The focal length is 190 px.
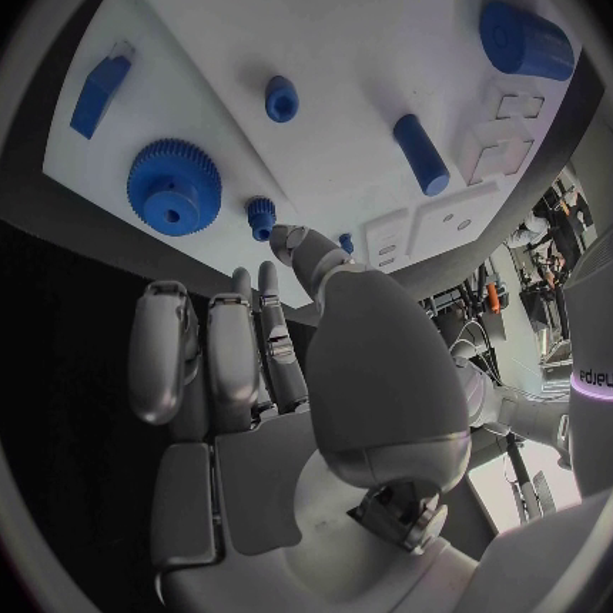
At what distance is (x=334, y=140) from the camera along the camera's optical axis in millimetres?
86

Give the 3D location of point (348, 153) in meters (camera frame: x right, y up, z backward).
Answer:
(0.024, 0.070, -0.094)

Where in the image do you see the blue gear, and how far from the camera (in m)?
(174, 187), 0.082 m

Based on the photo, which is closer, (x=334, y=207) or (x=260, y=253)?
(x=334, y=207)

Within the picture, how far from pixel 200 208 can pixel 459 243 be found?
0.36 m

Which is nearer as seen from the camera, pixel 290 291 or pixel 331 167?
pixel 331 167

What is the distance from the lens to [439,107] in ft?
0.24

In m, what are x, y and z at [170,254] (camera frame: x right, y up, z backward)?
(-0.130, 0.039, -0.154)

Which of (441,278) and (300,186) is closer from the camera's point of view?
(300,186)

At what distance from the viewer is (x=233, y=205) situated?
0.13m

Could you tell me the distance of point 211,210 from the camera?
11.2cm

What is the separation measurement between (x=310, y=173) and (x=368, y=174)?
40 millimetres

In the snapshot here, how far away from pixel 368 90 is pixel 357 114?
0.01m

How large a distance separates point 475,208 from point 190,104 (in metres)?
0.29

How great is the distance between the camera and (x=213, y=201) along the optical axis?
0.11 m

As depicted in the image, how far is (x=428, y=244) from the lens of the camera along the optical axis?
9.33 inches

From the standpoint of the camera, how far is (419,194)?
0.15m

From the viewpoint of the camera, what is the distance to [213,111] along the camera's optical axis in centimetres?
6.9
